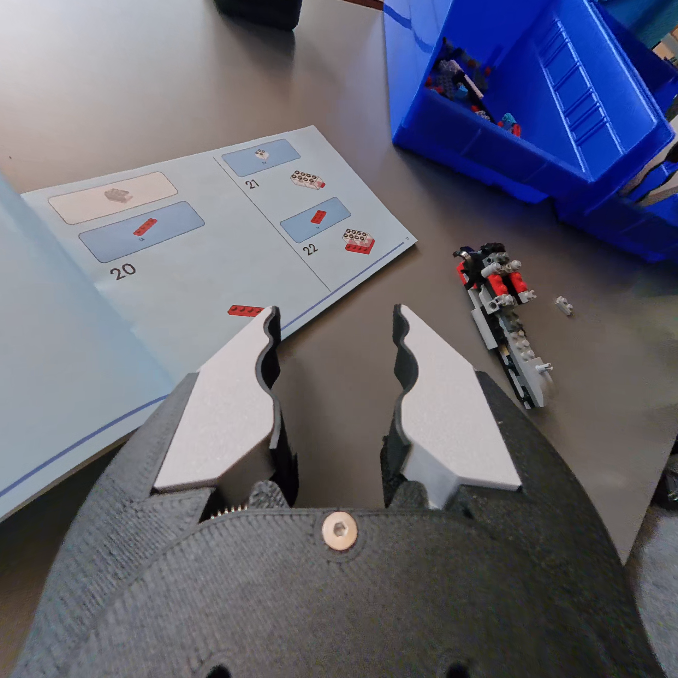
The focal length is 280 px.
the grey table at column 147, row 81 distance from lens - 0.184 m
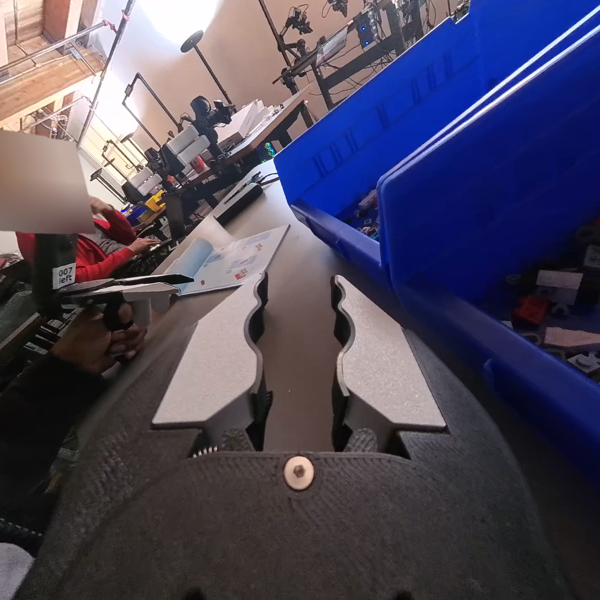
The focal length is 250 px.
the booklet at column 233, row 256 distance from lens - 0.432 m
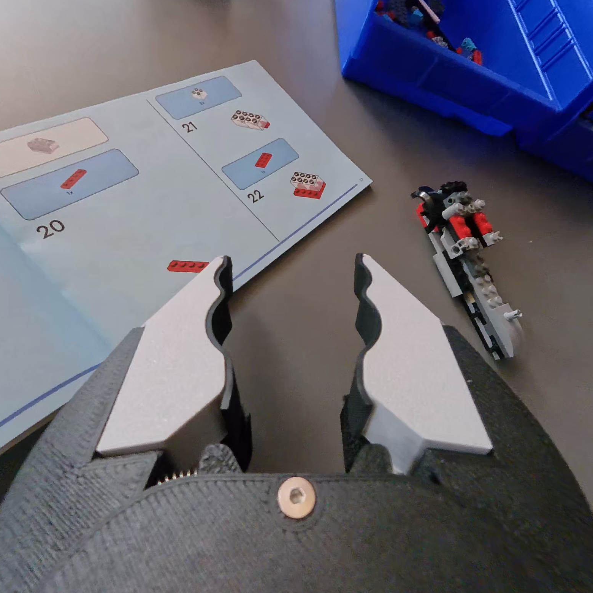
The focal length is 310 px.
the blue bin at column 424, row 84 distance from lens - 0.246 m
